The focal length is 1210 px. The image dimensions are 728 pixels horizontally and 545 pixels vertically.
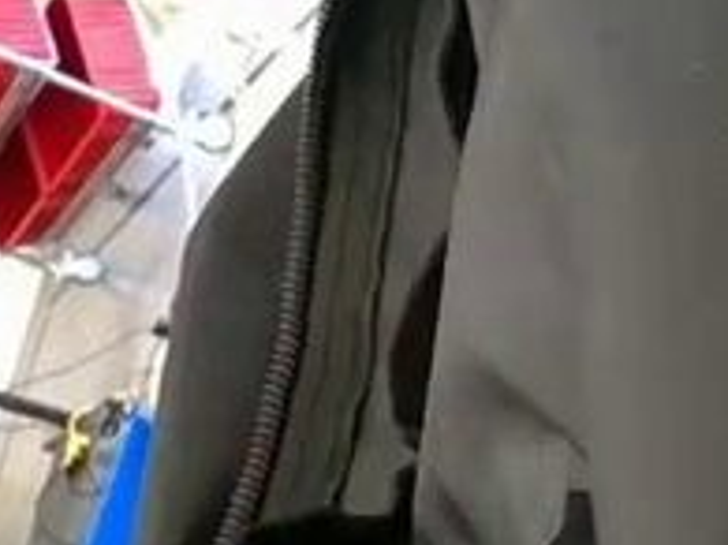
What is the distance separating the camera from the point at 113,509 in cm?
281.6

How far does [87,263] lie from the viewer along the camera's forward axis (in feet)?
14.26

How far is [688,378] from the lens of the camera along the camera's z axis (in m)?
0.08

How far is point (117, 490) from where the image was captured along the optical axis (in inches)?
111.32

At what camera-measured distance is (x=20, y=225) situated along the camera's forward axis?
13.909 feet

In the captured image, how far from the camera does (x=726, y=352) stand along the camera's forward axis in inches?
2.91

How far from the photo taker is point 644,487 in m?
0.08

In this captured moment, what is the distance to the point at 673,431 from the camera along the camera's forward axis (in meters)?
0.08

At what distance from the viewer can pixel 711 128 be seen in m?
0.08
